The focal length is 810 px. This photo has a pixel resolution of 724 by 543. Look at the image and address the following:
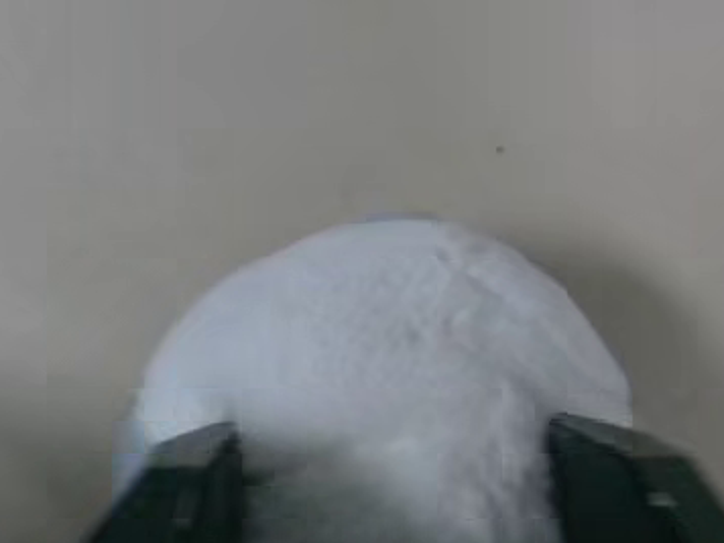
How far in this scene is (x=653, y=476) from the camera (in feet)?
0.249

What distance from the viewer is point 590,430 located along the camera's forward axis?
0.293ft

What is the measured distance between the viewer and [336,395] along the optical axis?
0.095 m

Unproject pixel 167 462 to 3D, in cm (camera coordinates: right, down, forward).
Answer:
(-2.0, 2.0, 8.1)

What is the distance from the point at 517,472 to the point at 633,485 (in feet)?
0.056

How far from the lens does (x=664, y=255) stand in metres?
0.155

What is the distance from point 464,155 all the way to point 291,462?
0.309 feet

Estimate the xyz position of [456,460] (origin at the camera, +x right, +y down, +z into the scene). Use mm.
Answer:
(11, 21, 89)

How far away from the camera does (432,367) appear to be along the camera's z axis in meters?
0.095

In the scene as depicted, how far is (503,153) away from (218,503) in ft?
0.357

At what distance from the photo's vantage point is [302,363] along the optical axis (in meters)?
0.098

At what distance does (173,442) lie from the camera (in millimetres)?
90

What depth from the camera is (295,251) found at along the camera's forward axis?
11.0cm

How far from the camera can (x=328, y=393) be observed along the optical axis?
0.311 feet

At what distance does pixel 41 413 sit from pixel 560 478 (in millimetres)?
118

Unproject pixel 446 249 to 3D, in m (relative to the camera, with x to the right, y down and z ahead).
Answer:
(0.011, -0.003, 0.107)

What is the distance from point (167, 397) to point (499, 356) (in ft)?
0.140
